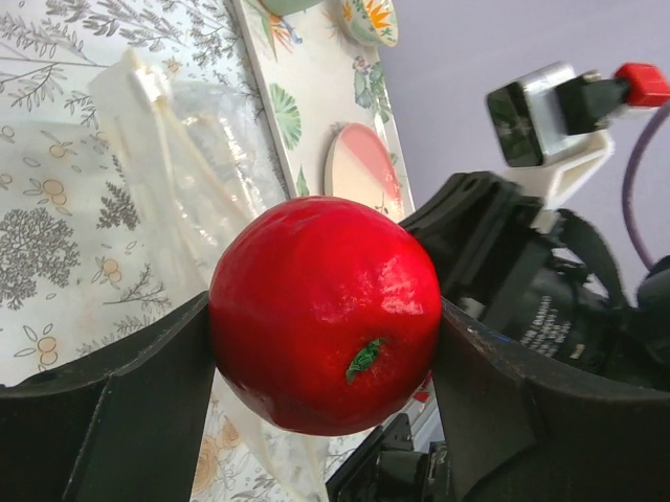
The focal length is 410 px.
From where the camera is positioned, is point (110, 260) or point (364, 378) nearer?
point (364, 378)

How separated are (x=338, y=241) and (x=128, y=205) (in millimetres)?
236

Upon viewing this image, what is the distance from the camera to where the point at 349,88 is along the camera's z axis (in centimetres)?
57.6

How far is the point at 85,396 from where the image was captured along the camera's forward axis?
6.4 centimetres

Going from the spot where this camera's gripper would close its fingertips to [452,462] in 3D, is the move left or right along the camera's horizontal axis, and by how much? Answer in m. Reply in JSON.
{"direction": "right", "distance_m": 0.037}

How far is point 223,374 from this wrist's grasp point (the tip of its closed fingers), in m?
0.04

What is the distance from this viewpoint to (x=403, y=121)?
2.379 ft

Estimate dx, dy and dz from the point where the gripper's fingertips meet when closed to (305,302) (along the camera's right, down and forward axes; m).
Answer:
(-0.004, -0.006, -0.046)

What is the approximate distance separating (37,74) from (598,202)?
672 mm

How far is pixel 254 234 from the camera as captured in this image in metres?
0.12

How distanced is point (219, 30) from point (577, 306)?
15.01 inches

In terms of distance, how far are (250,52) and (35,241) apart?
0.912 ft

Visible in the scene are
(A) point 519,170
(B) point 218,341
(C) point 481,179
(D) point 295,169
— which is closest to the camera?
(B) point 218,341

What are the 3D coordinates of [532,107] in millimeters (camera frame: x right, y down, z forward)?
(88, -64, 175)

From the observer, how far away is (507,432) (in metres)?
0.08

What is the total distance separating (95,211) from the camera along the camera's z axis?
0.27 m

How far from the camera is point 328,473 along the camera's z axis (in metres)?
0.44

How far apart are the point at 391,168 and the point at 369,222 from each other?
53.1 cm

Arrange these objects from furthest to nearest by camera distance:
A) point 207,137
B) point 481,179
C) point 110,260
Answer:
point 207,137 > point 110,260 > point 481,179

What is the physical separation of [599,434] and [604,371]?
6.14 inches

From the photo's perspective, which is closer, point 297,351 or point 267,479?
point 297,351

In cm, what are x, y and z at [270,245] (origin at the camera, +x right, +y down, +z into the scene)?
(-1.5, -0.3, 11.3)

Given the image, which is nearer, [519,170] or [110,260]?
[519,170]

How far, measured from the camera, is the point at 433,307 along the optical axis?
0.12 metres

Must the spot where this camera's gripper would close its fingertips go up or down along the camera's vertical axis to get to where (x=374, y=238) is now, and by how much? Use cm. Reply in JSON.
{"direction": "up", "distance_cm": 2.2}

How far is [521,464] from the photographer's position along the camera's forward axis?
2.93 inches

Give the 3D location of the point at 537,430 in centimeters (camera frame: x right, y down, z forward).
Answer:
(3.6, 3.0, 6.9)
